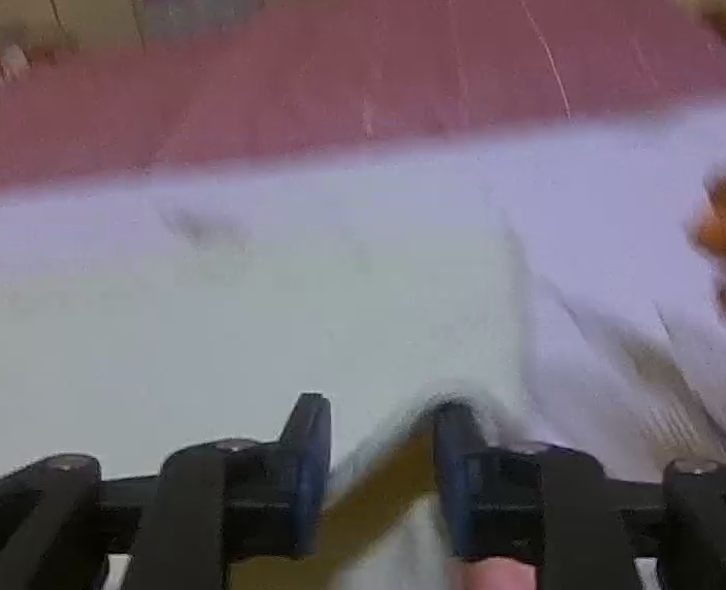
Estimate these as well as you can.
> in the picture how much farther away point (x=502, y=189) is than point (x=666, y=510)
234 mm
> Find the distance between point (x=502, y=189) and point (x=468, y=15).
1284 mm
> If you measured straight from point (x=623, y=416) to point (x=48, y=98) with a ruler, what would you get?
1754 mm
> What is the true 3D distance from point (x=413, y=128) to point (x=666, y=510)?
1004 mm
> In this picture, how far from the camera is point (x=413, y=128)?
1055 mm
